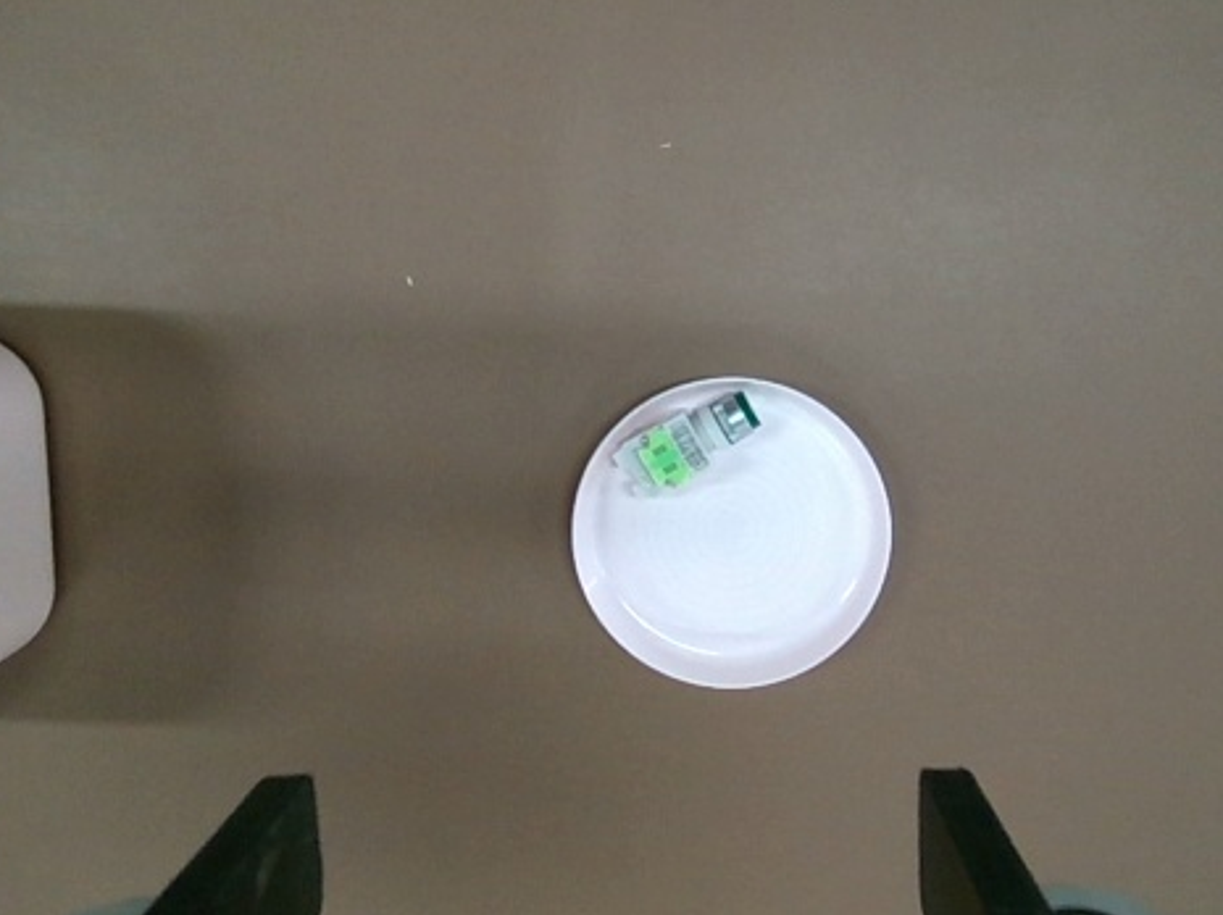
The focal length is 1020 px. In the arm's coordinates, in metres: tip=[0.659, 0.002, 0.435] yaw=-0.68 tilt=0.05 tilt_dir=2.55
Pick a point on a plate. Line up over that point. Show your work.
Plate: at (729, 579)
Going straight down, the gripper lands at: (699, 437)
Gap right in the picture ≈ 0.017 m
Gap up in the picture ≈ -0.088 m
Picture right, in the arm's axes = (cos(yaw), sin(yaw)) = (cos(-0.68), sin(-0.68)) = (0.778, -0.629)
Picture up, in the arm's axes = (-sin(yaw), cos(yaw)) = (0.629, 0.778)
Move = gap right × picture right + gap up × picture up = 0.017 × (0.778, -0.629) + (-0.088) × (0.629, 0.778) = (-0.042, -0.079) m
Goal = tip + move = (0.659, 0.002) + (-0.042, -0.079) = (0.617, -0.077) m
Distance to move = √((-0.042)² + (-0.079)²) = 0.089 m
Lined up before the move (within 0.02 m)? 0.089 ≥ 0.02, so no
